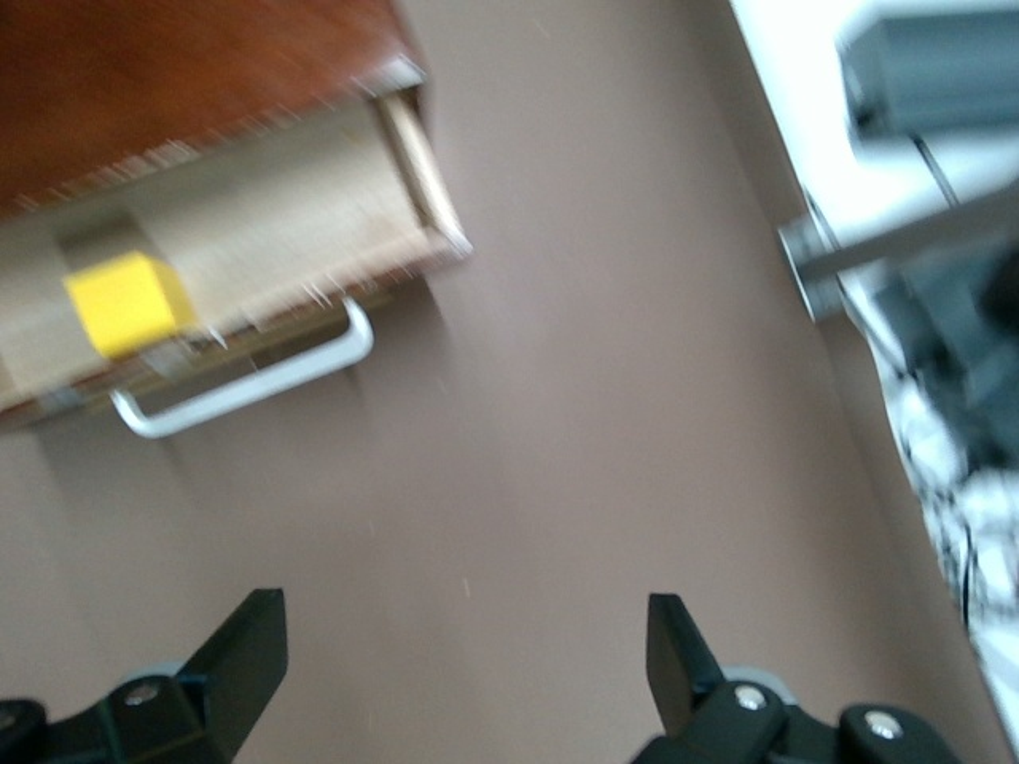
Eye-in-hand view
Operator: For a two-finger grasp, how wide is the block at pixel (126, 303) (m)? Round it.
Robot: About 0.06 meters.
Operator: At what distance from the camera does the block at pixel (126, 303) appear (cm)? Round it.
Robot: About 38 centimeters.
